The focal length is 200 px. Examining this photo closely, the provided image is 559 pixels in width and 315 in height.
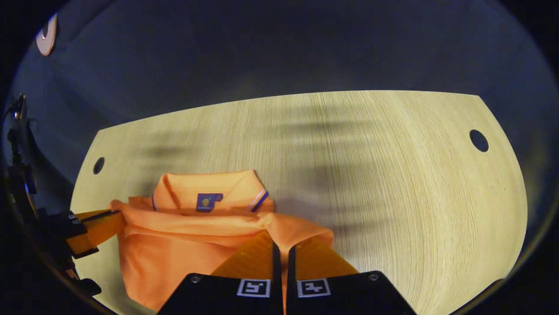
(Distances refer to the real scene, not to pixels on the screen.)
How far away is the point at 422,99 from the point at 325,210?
0.32 m

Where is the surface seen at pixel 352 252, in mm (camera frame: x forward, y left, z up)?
(182, -82, -124)

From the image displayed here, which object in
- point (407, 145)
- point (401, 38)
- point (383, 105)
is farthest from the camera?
point (383, 105)

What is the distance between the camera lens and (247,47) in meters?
0.22

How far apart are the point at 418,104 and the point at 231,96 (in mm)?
365

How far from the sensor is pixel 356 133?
0.27 metres

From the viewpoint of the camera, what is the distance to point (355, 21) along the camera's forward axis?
16.8 cm

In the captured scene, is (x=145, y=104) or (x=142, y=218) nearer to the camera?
(x=142, y=218)

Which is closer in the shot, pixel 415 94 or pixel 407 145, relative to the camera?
pixel 407 145

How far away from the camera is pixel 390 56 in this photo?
0.711 feet

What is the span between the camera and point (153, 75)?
25.2 centimetres

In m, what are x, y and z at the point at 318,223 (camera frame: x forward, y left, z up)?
(0.210, -0.046, -0.088)

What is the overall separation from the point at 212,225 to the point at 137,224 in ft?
0.44

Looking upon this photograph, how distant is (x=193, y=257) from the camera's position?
0.19 meters

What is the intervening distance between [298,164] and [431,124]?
0.26 m

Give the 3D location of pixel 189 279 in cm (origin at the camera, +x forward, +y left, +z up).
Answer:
(6.5, 4.2, -6.6)

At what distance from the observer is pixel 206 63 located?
24.6 centimetres

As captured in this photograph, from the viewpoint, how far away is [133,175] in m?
0.29

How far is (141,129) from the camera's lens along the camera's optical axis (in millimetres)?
359

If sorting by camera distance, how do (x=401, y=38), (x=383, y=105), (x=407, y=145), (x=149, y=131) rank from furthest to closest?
(x=149, y=131)
(x=383, y=105)
(x=407, y=145)
(x=401, y=38)

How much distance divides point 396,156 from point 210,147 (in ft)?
0.95

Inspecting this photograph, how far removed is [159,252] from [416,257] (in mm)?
334

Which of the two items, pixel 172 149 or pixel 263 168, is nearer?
pixel 263 168
